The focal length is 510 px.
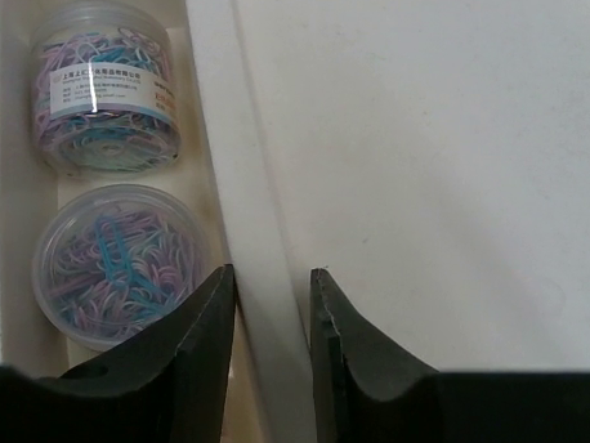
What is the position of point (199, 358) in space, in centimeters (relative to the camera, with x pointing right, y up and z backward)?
(-1.7, -2.4, -8.8)

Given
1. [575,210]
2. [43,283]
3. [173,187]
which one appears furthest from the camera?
[173,187]

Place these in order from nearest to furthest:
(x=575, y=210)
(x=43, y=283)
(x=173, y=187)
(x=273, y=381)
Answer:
(x=273, y=381) → (x=43, y=283) → (x=575, y=210) → (x=173, y=187)

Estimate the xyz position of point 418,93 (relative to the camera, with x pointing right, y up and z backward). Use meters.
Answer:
(0.048, 0.050, -0.198)

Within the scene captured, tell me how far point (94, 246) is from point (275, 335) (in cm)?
7.5

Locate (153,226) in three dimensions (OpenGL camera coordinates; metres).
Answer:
(-0.050, -0.002, -0.179)

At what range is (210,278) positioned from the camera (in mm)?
134

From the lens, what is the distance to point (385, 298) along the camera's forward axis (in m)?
0.171

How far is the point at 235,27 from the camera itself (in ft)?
0.570

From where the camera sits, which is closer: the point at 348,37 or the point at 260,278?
the point at 260,278

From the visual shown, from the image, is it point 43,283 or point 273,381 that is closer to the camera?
point 273,381

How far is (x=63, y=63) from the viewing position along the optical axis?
185 mm

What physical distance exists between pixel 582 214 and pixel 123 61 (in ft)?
0.594

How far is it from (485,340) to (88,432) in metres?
0.150

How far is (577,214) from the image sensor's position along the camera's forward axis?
187 millimetres

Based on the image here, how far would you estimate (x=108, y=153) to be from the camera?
0.637ft

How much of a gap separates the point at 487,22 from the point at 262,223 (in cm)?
13.9

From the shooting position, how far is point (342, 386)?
0.219 ft

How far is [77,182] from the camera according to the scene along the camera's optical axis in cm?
20.5

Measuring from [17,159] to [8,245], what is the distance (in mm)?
34

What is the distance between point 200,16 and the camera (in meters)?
0.174

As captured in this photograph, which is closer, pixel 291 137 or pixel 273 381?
pixel 273 381

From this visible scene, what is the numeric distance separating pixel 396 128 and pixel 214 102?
0.233 feet
